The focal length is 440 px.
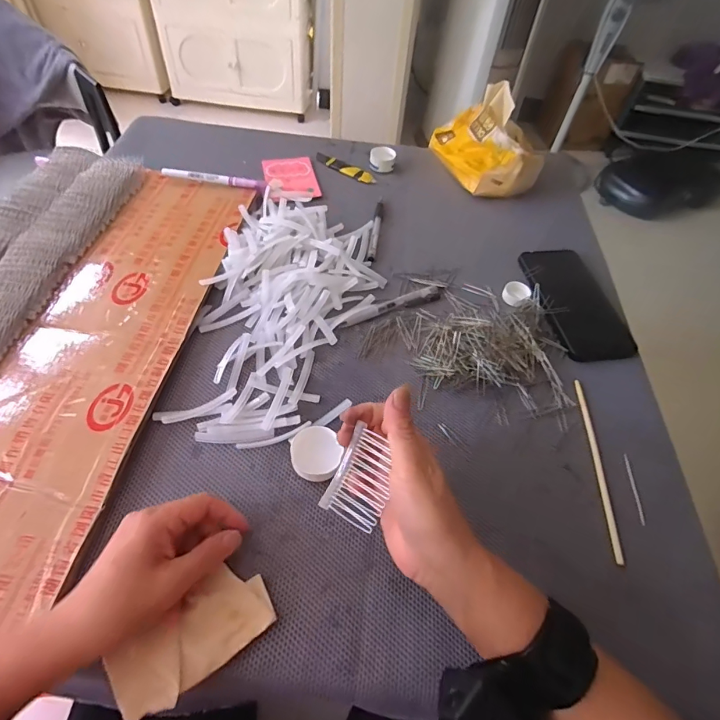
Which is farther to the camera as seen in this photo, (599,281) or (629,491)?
(599,281)

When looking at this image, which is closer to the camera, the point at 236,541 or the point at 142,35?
the point at 236,541

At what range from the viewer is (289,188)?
0.610m

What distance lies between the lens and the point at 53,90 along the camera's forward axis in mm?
1049

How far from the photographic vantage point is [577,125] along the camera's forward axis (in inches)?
83.01

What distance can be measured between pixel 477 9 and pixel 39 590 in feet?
7.198

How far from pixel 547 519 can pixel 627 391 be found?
16.6 centimetres

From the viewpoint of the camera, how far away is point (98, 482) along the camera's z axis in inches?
13.17

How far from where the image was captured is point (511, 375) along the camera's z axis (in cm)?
41.9

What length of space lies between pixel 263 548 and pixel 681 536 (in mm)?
337

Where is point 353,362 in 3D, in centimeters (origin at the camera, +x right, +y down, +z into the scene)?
(-0.7, 0.3, 43.9)

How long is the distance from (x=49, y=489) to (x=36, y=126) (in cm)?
130.0

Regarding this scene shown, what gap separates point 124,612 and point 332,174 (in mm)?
571

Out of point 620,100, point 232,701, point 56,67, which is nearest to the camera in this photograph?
point 232,701

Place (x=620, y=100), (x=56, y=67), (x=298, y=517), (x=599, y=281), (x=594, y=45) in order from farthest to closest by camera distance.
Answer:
1. (x=620, y=100)
2. (x=594, y=45)
3. (x=56, y=67)
4. (x=599, y=281)
5. (x=298, y=517)

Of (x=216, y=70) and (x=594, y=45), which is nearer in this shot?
(x=594, y=45)

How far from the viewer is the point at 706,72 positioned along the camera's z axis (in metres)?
1.981

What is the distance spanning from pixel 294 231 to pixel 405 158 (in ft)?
0.817

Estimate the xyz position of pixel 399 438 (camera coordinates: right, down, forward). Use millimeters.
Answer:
(24, 49, 269)

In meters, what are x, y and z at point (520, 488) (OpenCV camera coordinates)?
(0.138, 0.110, 0.372)

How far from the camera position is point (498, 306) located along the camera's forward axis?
1.611ft

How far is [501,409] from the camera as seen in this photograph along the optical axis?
41.4 centimetres

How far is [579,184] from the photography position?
6.945ft
